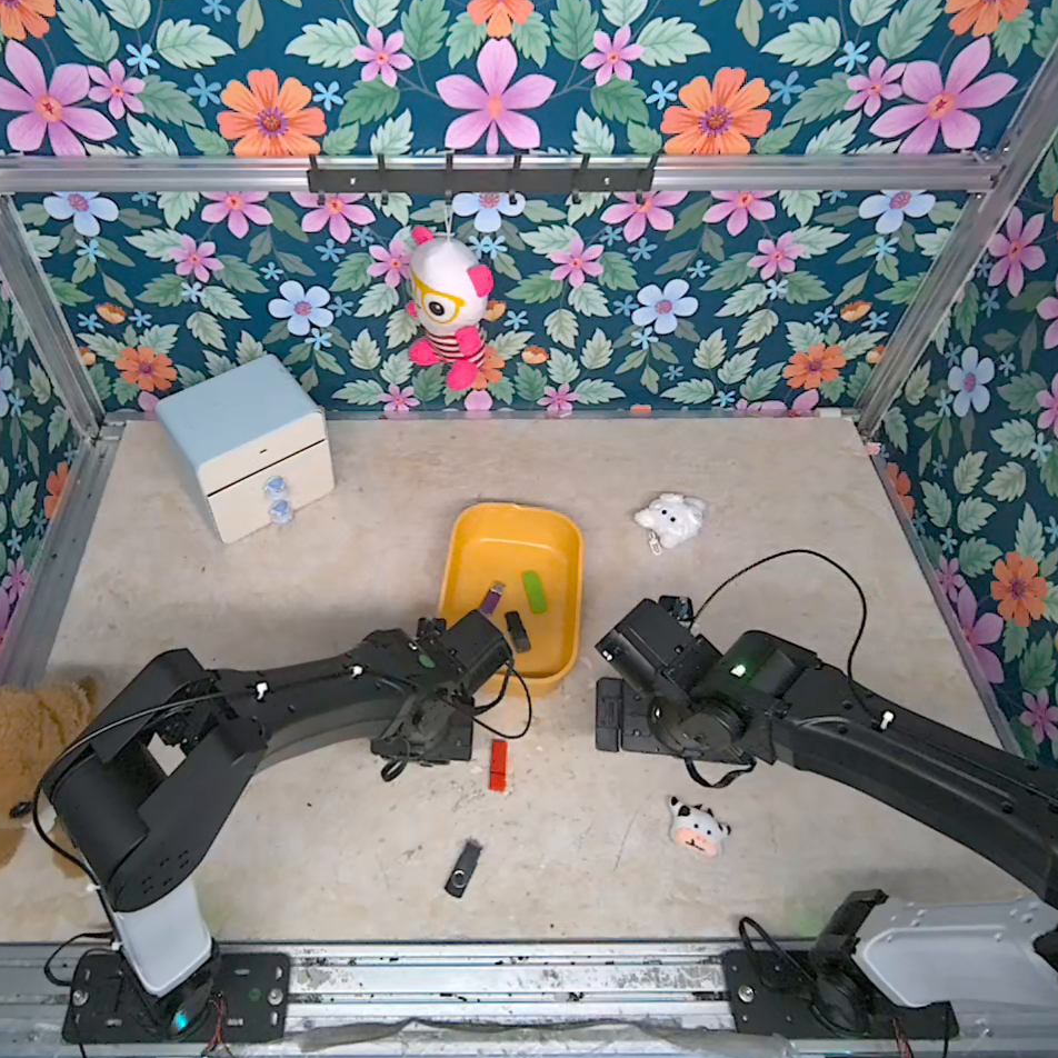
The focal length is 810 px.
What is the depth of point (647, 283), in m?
1.09
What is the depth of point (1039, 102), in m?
0.89
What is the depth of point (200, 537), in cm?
108.5
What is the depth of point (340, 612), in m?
1.02
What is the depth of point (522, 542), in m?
1.06
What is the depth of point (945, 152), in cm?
94.5
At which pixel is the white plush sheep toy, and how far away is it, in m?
(674, 521), 1.065 m
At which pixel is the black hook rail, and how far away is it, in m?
(381, 179), 0.936 m
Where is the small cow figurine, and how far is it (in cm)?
(695, 826), 82.6 cm
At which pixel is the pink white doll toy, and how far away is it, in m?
(451, 285), 0.983 m
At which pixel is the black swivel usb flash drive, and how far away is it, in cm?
(458, 880), 81.1 cm
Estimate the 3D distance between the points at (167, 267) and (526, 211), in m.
0.47
